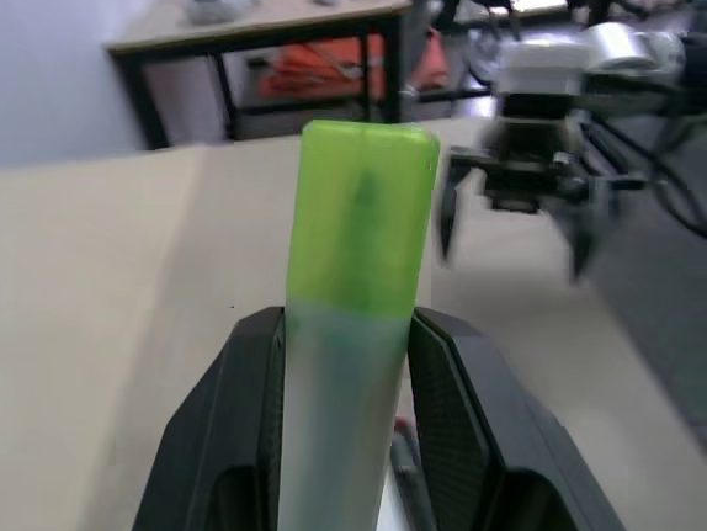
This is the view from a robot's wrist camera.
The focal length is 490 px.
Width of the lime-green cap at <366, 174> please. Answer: Roughly 2.5 cm
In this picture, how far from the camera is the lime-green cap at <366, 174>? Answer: Roughly 8.8 cm
